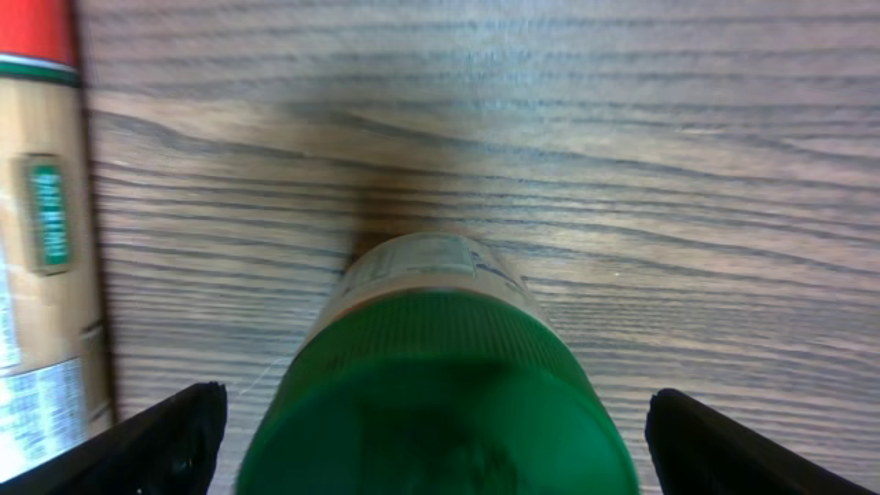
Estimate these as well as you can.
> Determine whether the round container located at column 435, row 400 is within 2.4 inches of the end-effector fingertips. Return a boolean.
true
